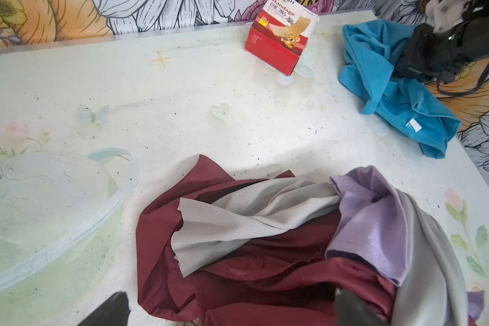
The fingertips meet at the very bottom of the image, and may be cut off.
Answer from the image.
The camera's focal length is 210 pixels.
### how far should the hand go to the side and up or down to be in front of the red bandage box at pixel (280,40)
right by 94 millimeters, up by 132 millimeters

### How much further along its pointing direction must the tool tip go to reach the level of the red bandage box?
about 398 millimeters

